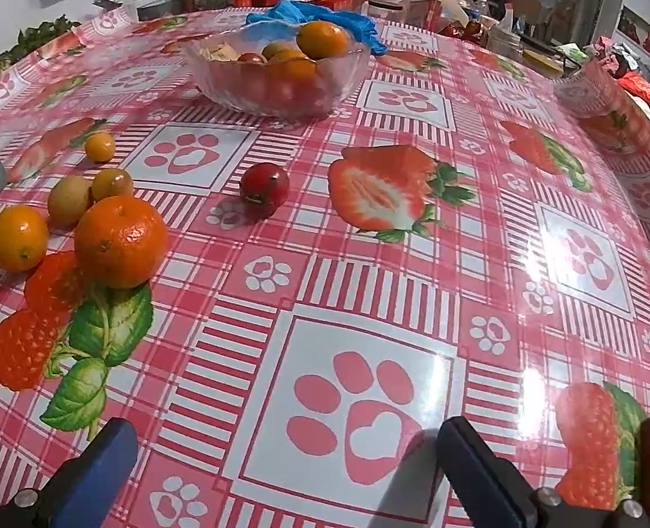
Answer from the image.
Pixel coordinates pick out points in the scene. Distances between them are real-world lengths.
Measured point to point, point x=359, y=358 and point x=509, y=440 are 68 mm apart.
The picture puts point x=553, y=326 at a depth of 144 mm.
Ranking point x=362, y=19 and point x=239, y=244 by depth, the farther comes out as point x=362, y=19.
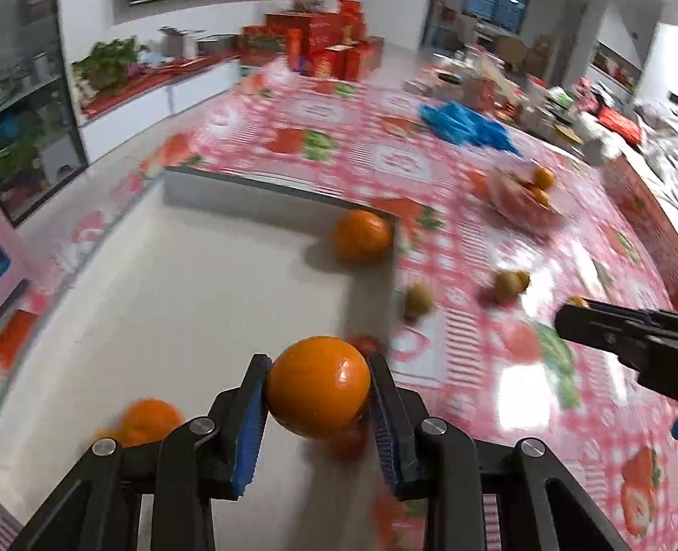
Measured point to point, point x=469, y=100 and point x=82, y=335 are 1218 mm apart.
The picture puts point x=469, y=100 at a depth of 984 mm.
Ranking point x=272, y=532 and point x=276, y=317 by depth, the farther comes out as point x=276, y=317.
